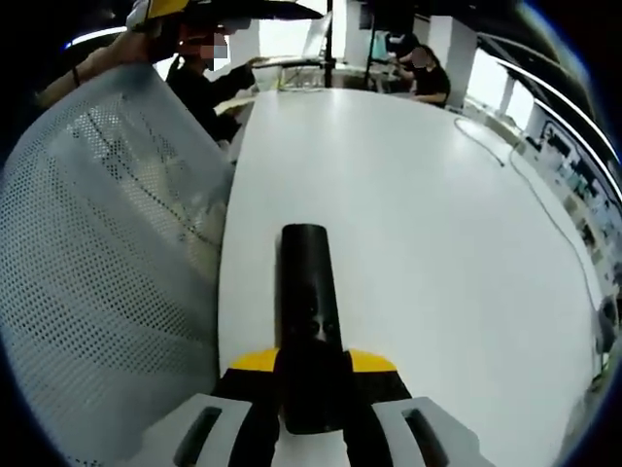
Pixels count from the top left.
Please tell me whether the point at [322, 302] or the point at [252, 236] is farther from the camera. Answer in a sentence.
When the point at [322, 302] and the point at [252, 236] are compared by camera distance, the farther is the point at [252, 236].
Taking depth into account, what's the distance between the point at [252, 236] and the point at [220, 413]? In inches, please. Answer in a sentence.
The vector from the point at [252, 236] to the point at [220, 413] has a length of 5.8 inches.
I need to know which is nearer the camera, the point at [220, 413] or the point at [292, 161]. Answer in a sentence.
Of the point at [220, 413] and the point at [292, 161], the lower depth value goes to the point at [220, 413].
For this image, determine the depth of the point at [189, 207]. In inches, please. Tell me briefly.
The point at [189, 207] is at a depth of 6.4 inches.
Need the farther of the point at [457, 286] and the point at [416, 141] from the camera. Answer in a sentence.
Between the point at [416, 141] and the point at [457, 286], the one that lies farther from the camera is the point at [416, 141].
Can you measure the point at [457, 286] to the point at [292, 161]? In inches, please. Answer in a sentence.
The direct distance between the point at [457, 286] and the point at [292, 161] works out to 9.4 inches.
